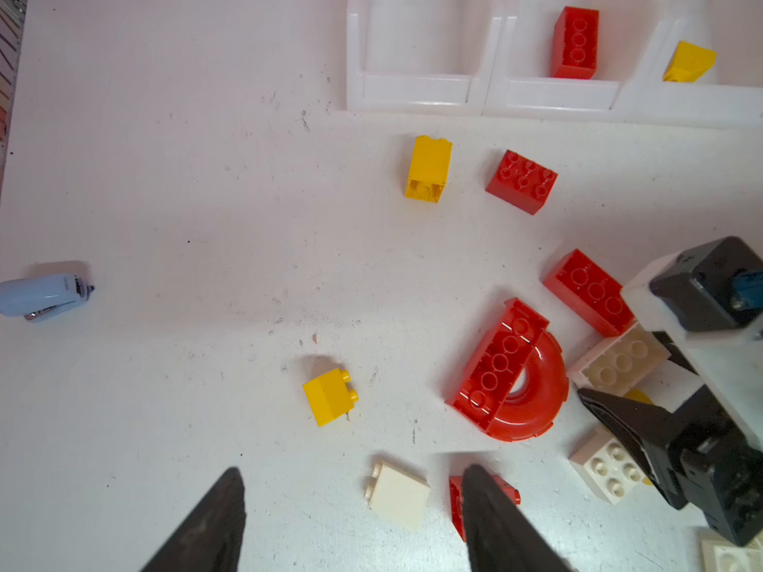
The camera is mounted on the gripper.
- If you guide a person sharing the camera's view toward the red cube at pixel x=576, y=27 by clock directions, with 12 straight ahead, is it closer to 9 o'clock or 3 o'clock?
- 3 o'clock
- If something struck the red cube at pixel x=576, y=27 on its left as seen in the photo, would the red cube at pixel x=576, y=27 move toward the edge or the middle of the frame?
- The edge
